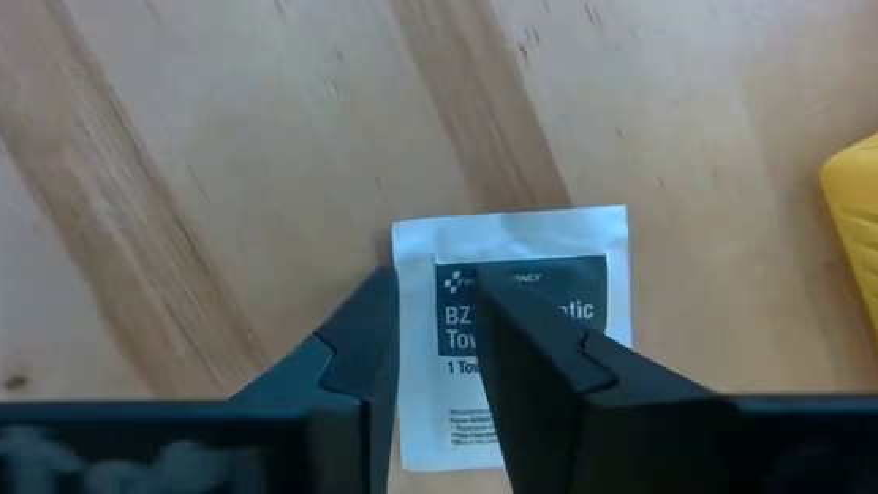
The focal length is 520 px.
Which half of a non-mirrored copy of this photo contains the part of the yellow bin at (866,170), right or left?
Answer: right
Suppose the yellow bin at (866,170) gets nudged to the left in the picture; would it end up more centred?
Answer: yes
